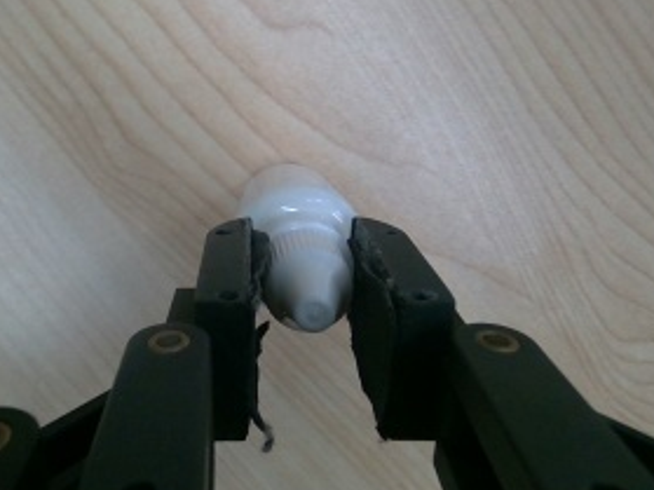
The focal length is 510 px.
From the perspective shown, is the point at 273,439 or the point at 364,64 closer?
the point at 364,64

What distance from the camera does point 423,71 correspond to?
15.5 cm

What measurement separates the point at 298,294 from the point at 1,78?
0.382 ft

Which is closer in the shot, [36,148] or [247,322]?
[247,322]

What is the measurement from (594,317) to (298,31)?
133 millimetres

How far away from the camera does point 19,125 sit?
0.464 ft

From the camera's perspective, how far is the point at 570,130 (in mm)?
165

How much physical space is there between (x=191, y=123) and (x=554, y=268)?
0.409 ft

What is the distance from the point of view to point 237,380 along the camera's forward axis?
8.0 cm

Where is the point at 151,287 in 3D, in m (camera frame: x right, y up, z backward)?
(-0.056, -0.014, -0.158)

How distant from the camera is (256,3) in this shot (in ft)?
0.471

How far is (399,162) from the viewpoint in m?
0.160

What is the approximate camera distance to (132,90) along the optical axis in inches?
5.66

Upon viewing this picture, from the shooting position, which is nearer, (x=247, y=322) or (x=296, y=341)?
(x=247, y=322)

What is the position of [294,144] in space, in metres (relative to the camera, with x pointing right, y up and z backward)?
(-0.010, 0.031, -0.154)

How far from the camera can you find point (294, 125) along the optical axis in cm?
15.3

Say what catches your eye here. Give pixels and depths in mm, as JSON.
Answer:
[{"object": "small white bottle", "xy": [301, 261], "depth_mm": 97}]

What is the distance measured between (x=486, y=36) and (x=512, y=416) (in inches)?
4.98
